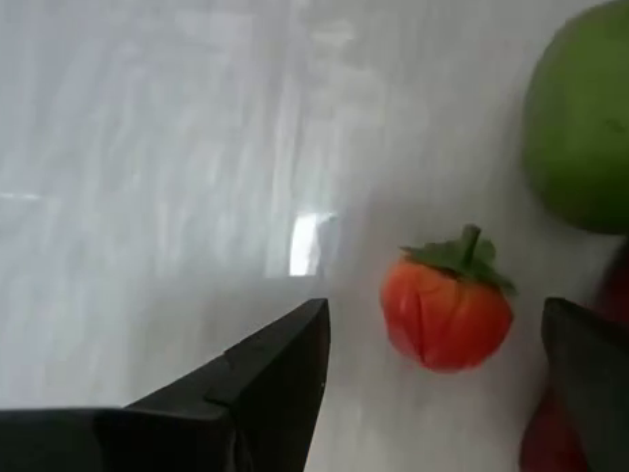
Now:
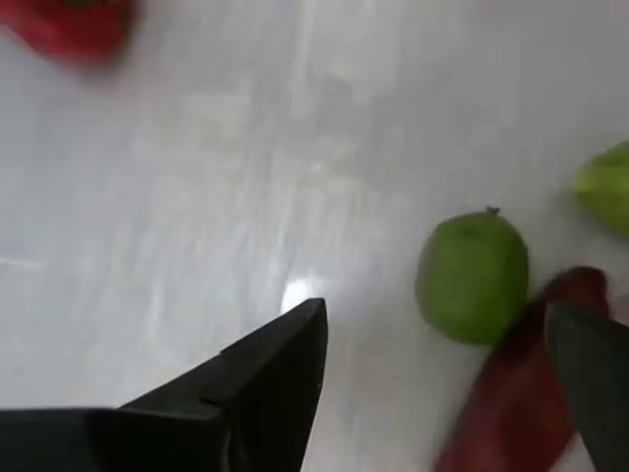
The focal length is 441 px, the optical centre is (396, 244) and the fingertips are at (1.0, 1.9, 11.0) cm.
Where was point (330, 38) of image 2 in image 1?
out of view
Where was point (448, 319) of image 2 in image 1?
[573, 183]
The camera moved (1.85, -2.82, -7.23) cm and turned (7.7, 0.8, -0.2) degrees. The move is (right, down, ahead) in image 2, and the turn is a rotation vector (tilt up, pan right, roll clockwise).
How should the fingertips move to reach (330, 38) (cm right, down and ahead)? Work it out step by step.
Match in image 1: out of view, so can't triangulate
Depth ≈ 21.5 cm
Right of the camera = (x - centre x) · depth / focal length = (330 - 396) · 21.5 / 441 = -3.2 cm
Down from the camera = (y - centre y) · depth / focal length = (38 - 244) · 21.5 / 441 = -10.0 cm
Offset = (right, down, depth) - fingertips = (-3.2, -10.0, 21.5) - (1.0, 1.9, 11.0) = (-4.2, -11.9, 10.5) cm
Would the fingertips close on that exact spot? no
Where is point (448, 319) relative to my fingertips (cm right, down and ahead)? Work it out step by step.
Match in image 1: (573, 183)
Lens distortion: small
Without the rotation = (573, 183) rotated by (-7.7, -0.8, 0.2) degrees = (564, 243)
Shift in x = 564 - 448 = 116 px
Pixels from centre = 564 - 396 = 168 px
Depth = (focal length · move right - pixels from centre · move ahead) / shift = (441 · 1.85 - 168 · (-7.23)) / 116 = (815.85 - (-1214.64)) / 116 = 2030.49 / 116 = 17.5 cm
Right of the camera = (x - centre x) · depth / focal length = (448 - 396) · 17.5 / 441 = 2.1 cm
Down from the camera = (y - centre y) · depth / focal length = (319 - 244) · 17.5 / 441 = 3.0 cm
Offset = (right, down, depth) - fingertips = (2.1, 3.0, 17.5) - (1.0, 1.9, 11.0) = (1.1, 1.1, 6.5) cm
Would the fingertips close on that exact spot? no
